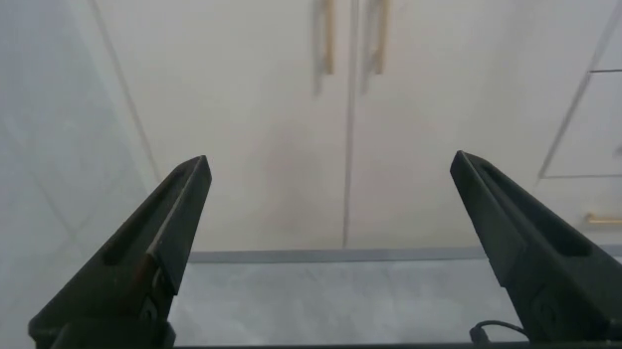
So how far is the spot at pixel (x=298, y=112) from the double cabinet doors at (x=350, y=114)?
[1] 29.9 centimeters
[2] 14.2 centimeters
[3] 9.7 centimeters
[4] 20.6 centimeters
[3] 9.7 centimeters

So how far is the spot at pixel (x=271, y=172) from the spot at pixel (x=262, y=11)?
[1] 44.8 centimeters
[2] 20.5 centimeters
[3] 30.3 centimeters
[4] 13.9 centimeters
[3] 30.3 centimeters

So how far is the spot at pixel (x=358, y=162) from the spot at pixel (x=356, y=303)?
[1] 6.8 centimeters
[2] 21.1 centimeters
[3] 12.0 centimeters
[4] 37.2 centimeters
[4] 37.2 centimeters

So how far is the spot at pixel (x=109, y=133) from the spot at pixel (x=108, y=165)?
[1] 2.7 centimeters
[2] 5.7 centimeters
[2] 5.7 centimeters

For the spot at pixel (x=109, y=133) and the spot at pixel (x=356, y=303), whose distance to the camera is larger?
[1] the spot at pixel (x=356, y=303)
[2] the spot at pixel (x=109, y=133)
[1] the spot at pixel (x=356, y=303)

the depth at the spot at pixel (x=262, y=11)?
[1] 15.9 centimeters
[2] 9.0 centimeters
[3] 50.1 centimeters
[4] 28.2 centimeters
[3] 50.1 centimeters

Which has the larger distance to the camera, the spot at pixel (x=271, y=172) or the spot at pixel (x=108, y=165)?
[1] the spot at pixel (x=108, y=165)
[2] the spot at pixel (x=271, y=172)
[2] the spot at pixel (x=271, y=172)

